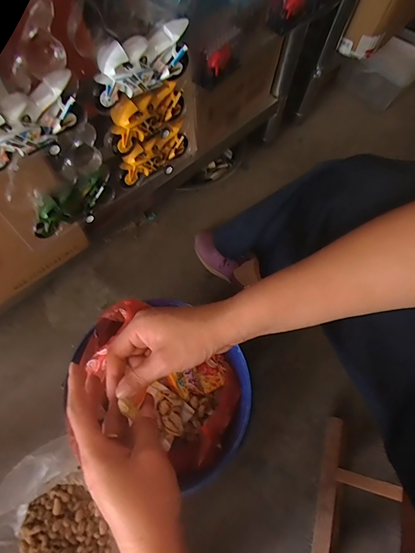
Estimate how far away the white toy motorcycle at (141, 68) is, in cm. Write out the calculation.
Edge pixels: (94, 79), (187, 48)
Physical span ~ 9.8 cm
Span in pixels = sqrt((187 - 94)**2 + (79 - 48)**2) = 98 px
Focal length ~ 350 px
Depth = focal length * physical span / span in pixels = 350 * 9.8 / 98 = 35.0 cm
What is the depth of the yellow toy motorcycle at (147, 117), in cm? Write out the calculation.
Edge pixels: (112, 133), (179, 89)
Physical span ~ 9.2 cm
Span in pixels = sqrt((179 - 112)**2 + (133 - 89)**2) = 80 px
Depth = focal length * physical span / span in pixels = 350 * 9.2 / 80 = 40.2 cm
